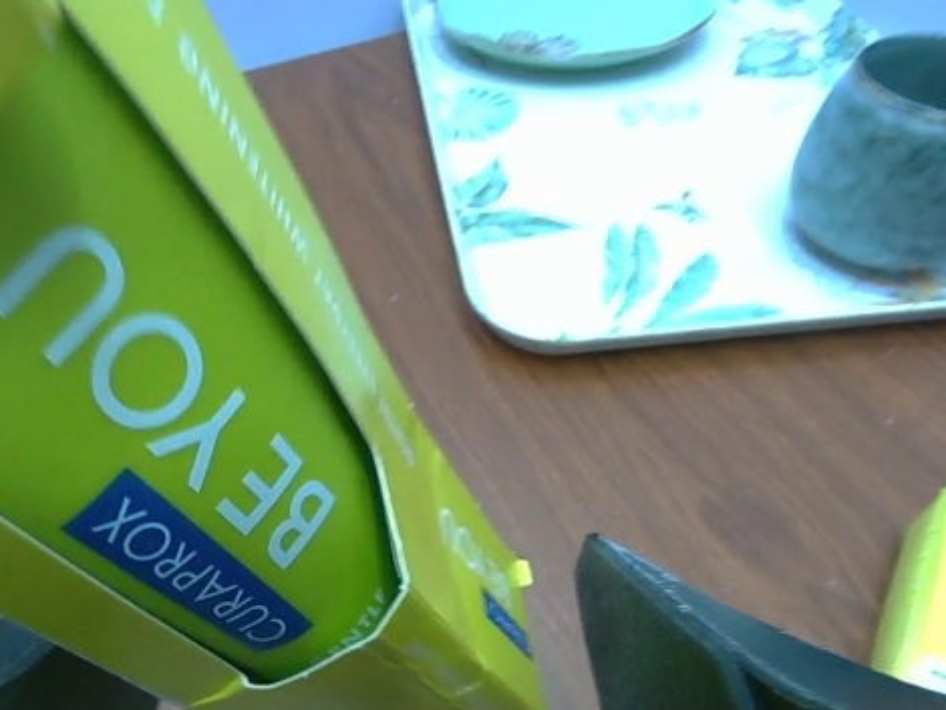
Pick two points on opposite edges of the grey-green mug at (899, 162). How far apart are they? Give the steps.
Physical span: about 11.0 cm
Edge pixels: (899, 37), (899, 270)
Apparent span = 270 - 37 = 233 px
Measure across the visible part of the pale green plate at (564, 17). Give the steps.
Physical span: about 19.0 cm
Edge pixels: (437, 17), (711, 17)
Apparent span = 711 - 437 = 274 px
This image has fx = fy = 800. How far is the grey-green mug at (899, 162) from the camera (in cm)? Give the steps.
Distance = focal length * physical span / apparent span = 800 * 11.0 / 233 = 37.8 cm
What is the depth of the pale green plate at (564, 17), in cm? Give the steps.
Distance = focal length * physical span / apparent span = 800 * 19.0 / 274 = 55.5 cm
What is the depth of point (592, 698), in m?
0.275
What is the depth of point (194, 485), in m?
0.068
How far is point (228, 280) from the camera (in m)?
0.063
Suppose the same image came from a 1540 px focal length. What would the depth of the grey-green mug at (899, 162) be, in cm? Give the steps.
Distance = focal length * physical span / apparent span = 1540 * 11.0 / 233 = 72.7 cm
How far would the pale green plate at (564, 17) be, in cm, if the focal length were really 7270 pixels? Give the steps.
Distance = focal length * physical span / apparent span = 7270 * 19.0 / 274 = 504.1 cm
